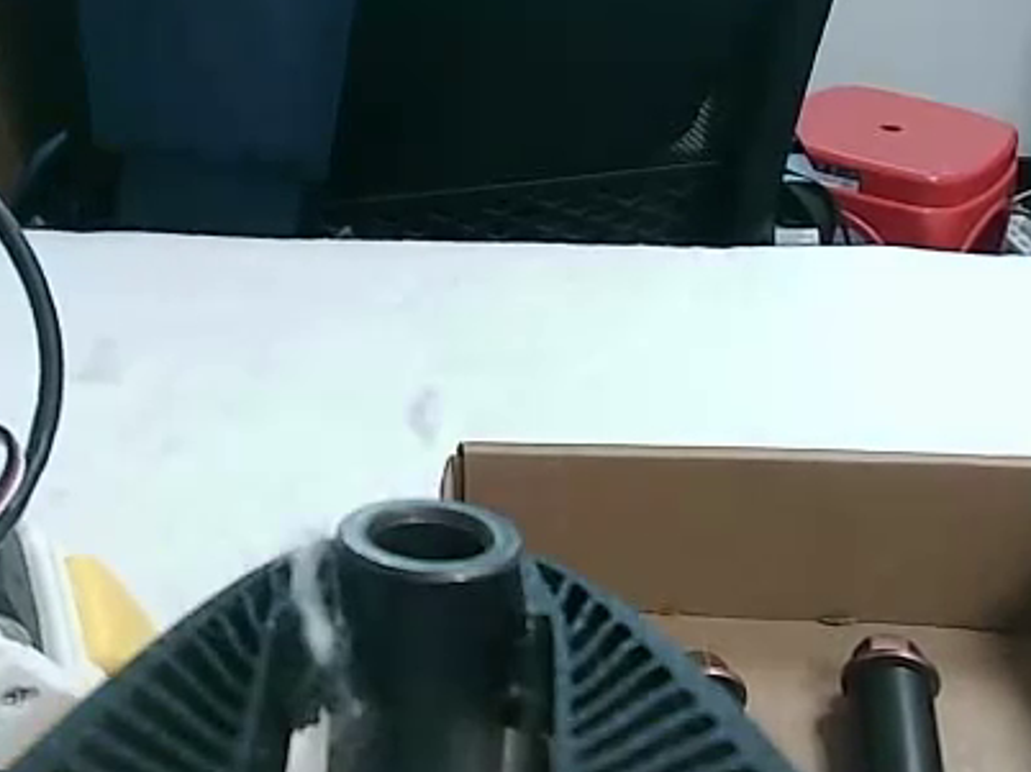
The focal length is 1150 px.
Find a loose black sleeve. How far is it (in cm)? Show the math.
Pixel: (421, 732)
Endpoints: (334, 692), (516, 692)
Size in pixels = 516 - 334 = 182 px
Actual size: about 1.9 cm
Distance = focal length * actual size / size in pixels = 1150 * 1.9 / 182 = 12.0 cm
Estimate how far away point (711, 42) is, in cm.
56.9
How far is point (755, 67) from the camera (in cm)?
58.5
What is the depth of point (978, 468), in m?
0.246
